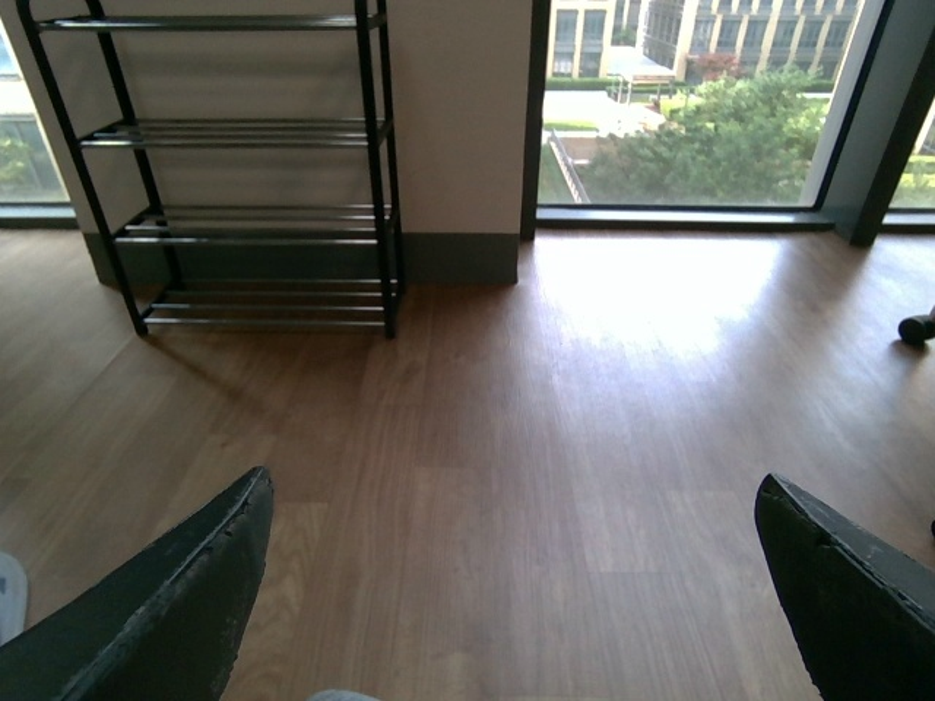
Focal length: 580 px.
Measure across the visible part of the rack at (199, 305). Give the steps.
Actual size ≈ 54.4 cm
Edge pixels: (75, 168), (396, 168)
Size in the image = 396 - 75 = 321 px
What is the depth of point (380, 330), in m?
1.10
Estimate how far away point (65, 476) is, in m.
0.78
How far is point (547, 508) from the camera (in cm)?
73.6
